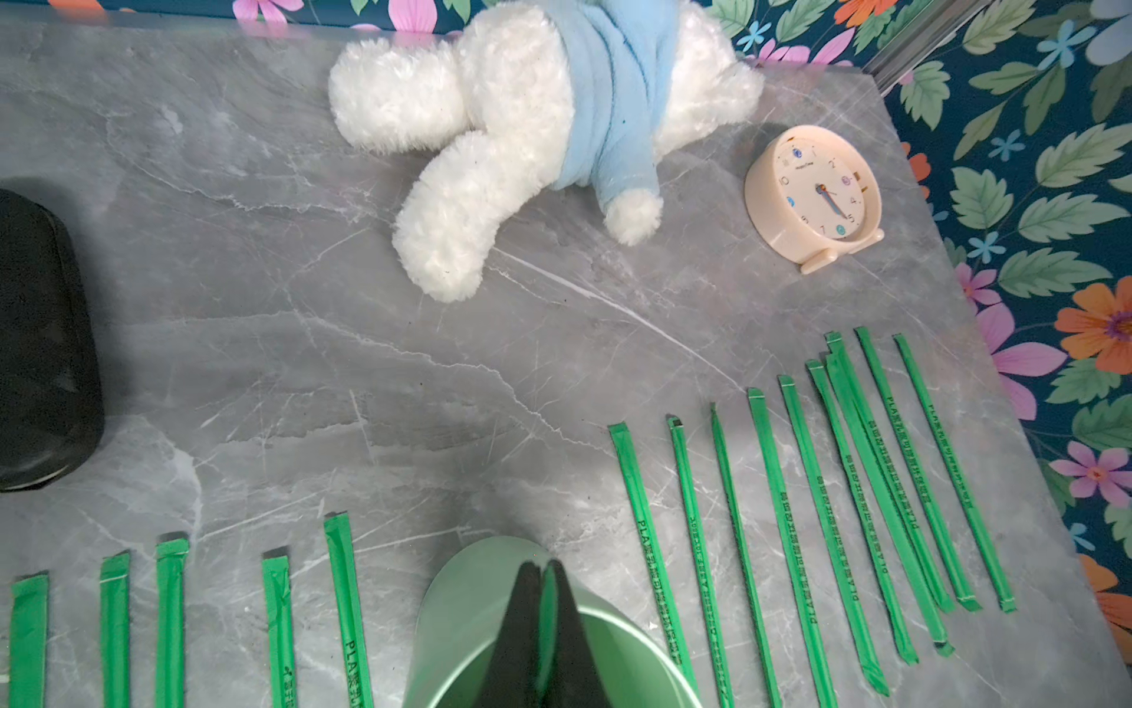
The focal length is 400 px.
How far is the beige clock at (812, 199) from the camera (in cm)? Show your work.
Real size ≈ 12.3 cm
Edges: (781, 134), (839, 254)
Size in the image = √((839 − 781)² + (254 − 134)²) = 133 px
Depth = focal length × real size ÷ size in the image = 400 × 12.3 ÷ 133 = 37.0 cm
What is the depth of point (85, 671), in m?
0.204
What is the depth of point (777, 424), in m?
0.338
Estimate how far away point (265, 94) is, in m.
0.307
